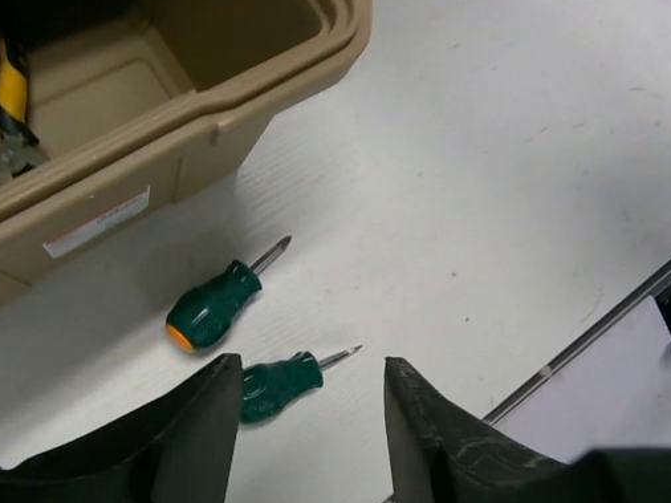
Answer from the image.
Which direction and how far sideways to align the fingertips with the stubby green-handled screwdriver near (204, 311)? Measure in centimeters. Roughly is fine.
7 cm to the left
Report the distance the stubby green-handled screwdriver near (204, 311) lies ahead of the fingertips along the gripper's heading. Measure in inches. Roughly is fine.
about 4 in
